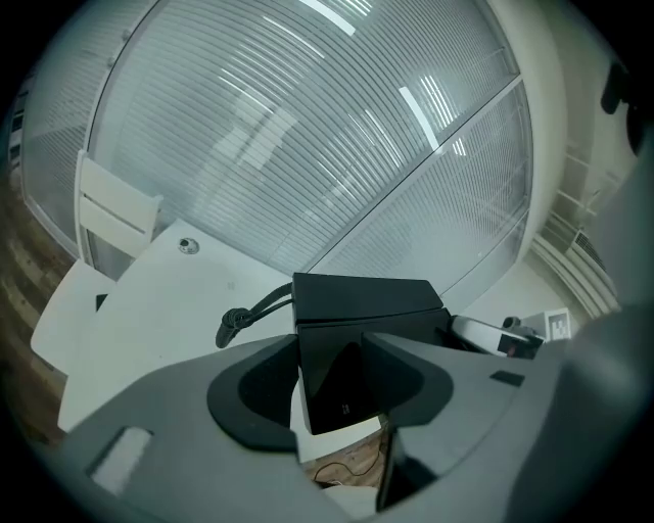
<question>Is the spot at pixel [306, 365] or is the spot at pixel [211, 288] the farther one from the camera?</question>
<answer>spot at pixel [211, 288]</answer>
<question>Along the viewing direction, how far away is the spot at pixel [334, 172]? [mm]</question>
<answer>436</answer>
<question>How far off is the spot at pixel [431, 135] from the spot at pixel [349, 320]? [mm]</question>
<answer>644</answer>
